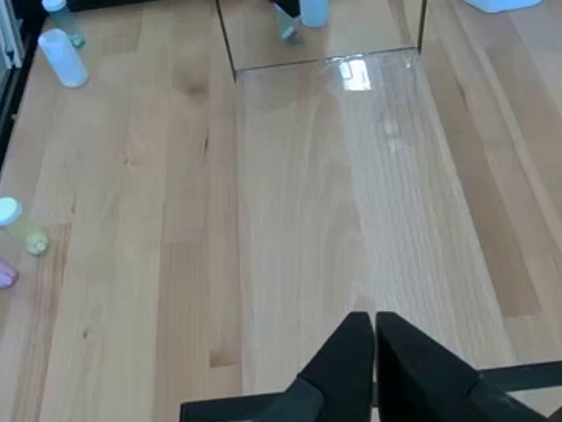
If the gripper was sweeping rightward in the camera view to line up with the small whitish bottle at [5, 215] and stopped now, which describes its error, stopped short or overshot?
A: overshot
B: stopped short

A

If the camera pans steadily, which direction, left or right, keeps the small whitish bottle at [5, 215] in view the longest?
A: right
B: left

B

